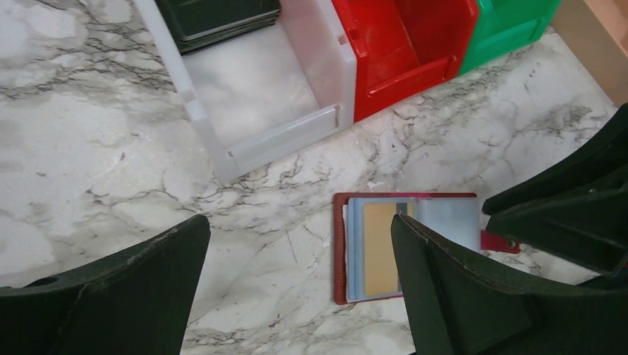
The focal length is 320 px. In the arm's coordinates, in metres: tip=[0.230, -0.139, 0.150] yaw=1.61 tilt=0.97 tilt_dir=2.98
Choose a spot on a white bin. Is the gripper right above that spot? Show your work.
White bin: at (264, 86)
Where the gripper would land: (262, 213)
Error right in the image ≈ 0.000 m
Error up in the image ≈ 0.111 m
Image right, in the arm's axes = (cos(yaw), sin(yaw)) = (cos(1.61), sin(1.61)) = (-0.039, 0.999)
Image up, in the arm's axes = (-sin(yaw), cos(yaw)) = (-0.999, -0.039)
Move = error right × image right + error up × image up = 0.000 × (-0.039, 0.999) + 0.111 × (-0.999, -0.039) = (-0.111, -0.004) m
Goal = tip + move = (0.230, -0.139) + (-0.111, -0.004) = (0.119, -0.143) m
Distance to move = √((-0.111)² + (-0.004)²) = 0.111 m
Lined up (within 0.02 m)? 0.111 ≥ 0.02, so no
